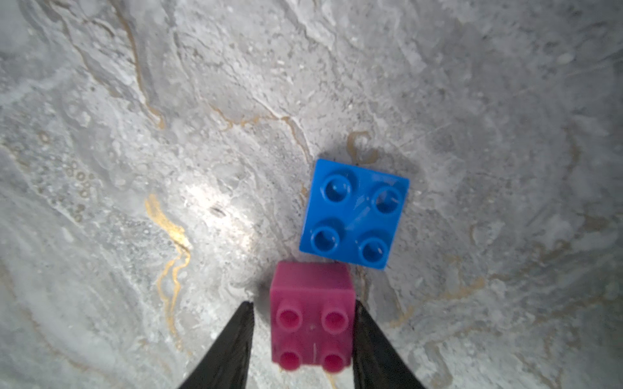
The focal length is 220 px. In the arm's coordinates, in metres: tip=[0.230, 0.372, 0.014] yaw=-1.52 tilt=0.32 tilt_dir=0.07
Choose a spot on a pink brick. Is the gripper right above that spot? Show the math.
Pink brick: at (311, 323)
Going straight down, the gripper lands at: (303, 314)
Offset right in the image ≈ 0.003 m
Offset up in the image ≈ 0.007 m (measured in the arm's xy plane; from this camera angle, the point appears below the landing spot)
Image right, in the arm's axes = (cos(yaw), sin(yaw)) = (cos(-1.52), sin(-1.52)) = (0.051, -0.999)
Image up, in the arm's axes = (-sin(yaw), cos(yaw)) = (0.999, 0.051)
Move = offset right × image right + offset up × image up = 0.003 × (0.051, -0.999) + 0.007 × (0.999, 0.051) = (0.007, -0.003) m
Goal = tip + move = (0.230, 0.372) + (0.007, -0.003) = (0.237, 0.369) m
Length of the move = √(0.007² + (-0.003)²) = 0.008 m
Lined up (within 0.02 m)? 0.008 < 0.02, so yes
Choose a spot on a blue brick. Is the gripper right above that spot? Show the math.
Blue brick: at (354, 214)
Going straight down, the gripper lands at: (303, 314)
Offset right in the image ≈ 0.018 m
Offset up in the image ≈ 0.044 m
Image right, in the arm's axes = (cos(yaw), sin(yaw)) = (cos(-1.52), sin(-1.52)) = (0.051, -0.999)
Image up, in the arm's axes = (-sin(yaw), cos(yaw)) = (0.999, 0.051)
Move = offset right × image right + offset up × image up = 0.018 × (0.051, -0.999) + 0.044 × (0.999, 0.051) = (0.045, -0.016) m
Goal = tip + move = (0.230, 0.372) + (0.045, -0.016) = (0.275, 0.356) m
Length of the move = √(0.045² + (-0.016)²) = 0.048 m
Lined up (within 0.02 m)? 0.048 ≥ 0.02, so no
